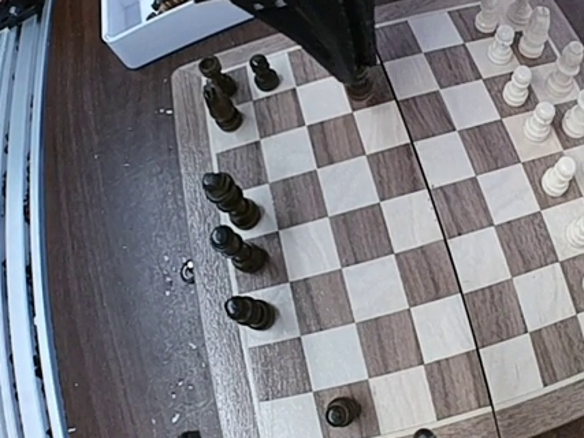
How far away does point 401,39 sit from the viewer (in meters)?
0.288

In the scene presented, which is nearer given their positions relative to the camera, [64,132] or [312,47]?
[312,47]

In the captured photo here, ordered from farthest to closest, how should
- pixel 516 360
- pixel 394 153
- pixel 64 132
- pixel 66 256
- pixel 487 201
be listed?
1. pixel 64 132
2. pixel 66 256
3. pixel 394 153
4. pixel 487 201
5. pixel 516 360

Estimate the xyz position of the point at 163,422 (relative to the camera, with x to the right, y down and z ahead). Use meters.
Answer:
(-0.081, 0.128, 0.267)

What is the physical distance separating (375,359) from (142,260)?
168 millimetres

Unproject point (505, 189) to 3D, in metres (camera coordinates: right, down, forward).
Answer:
(0.120, -0.016, 0.242)

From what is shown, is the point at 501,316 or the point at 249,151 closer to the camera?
the point at 501,316

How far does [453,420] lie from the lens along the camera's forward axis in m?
0.211

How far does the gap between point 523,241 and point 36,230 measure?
1.138 ft

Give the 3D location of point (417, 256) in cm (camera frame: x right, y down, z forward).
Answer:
(6.7, 2.0, 24.2)

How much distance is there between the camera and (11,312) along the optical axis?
1.040ft

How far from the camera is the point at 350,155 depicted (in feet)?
0.884

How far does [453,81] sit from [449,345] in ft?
0.522

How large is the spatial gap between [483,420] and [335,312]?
97 mm

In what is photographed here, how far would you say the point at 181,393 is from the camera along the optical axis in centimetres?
27.1

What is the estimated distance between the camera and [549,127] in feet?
0.783

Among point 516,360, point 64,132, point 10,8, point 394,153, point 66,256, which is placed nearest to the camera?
point 516,360

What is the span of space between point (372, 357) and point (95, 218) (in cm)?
22.2

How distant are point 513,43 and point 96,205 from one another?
0.319 metres

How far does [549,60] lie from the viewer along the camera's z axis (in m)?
0.261

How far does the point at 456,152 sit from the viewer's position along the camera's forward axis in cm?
25.5

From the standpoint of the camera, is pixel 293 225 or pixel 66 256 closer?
pixel 293 225

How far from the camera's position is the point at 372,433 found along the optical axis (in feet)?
0.716
